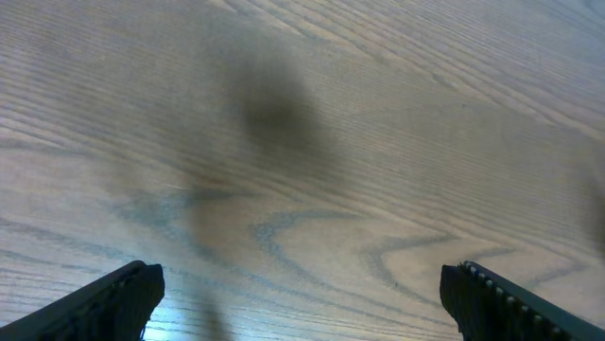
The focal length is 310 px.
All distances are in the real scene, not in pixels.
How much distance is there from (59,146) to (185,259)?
0.452 feet

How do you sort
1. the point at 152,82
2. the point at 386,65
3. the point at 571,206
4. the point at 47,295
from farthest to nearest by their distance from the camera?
the point at 571,206 > the point at 386,65 > the point at 152,82 > the point at 47,295

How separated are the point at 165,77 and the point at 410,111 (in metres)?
0.262

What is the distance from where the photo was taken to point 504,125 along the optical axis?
391mm

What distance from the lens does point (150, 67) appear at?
11.12 inches

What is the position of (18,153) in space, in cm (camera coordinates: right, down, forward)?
(-22.5, -1.3, 23.8)

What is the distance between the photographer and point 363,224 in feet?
1.004

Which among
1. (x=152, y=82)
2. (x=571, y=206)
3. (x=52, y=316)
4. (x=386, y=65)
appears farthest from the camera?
(x=571, y=206)

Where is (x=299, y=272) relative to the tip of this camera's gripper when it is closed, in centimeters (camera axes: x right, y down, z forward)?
(-0.4, 5.8, 18.3)

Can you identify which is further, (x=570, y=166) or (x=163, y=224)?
(x=570, y=166)

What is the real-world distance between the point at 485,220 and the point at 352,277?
0.178 metres

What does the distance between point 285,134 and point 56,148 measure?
0.630ft

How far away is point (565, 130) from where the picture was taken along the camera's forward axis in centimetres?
42.2

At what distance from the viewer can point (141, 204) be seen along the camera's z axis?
25.5 cm

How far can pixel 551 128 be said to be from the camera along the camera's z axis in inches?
16.32

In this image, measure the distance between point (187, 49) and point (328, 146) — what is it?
16.7 centimetres

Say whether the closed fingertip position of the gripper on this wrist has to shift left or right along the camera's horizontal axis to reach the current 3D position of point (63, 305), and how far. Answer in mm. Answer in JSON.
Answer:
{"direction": "left", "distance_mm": 50}

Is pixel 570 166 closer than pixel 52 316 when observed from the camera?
No

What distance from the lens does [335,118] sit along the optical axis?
0.324 metres

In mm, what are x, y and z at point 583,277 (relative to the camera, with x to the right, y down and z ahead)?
(340, 129, 370)

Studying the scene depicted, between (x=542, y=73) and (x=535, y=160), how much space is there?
0.139 meters

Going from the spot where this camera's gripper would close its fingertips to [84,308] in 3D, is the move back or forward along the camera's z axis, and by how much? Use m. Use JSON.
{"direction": "back", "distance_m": 0.028}

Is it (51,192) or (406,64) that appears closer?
(51,192)

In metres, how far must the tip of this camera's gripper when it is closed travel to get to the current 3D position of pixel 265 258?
0.186

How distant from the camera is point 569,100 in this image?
17.24 inches

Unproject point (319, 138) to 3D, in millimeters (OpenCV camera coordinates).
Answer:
(16, -33, 314)

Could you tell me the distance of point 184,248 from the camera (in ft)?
0.842
